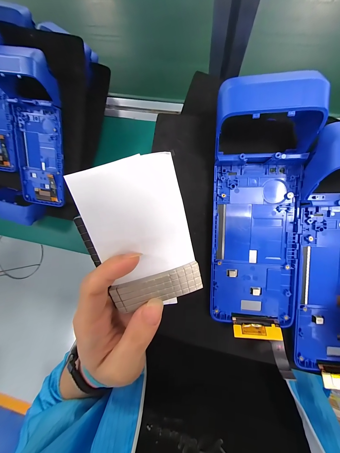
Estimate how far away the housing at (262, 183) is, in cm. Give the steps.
Edges: (275, 73), (257, 318)
Actual span ≈ 23.6 cm
Span in pixels = sqrt((275 - 257)^2 + (318 - 73)^2) = 246 px
Focal length ≈ 190 px
Depth = focal length * actual span / span in pixels = 190 * 23.6 / 246 = 18.2 cm
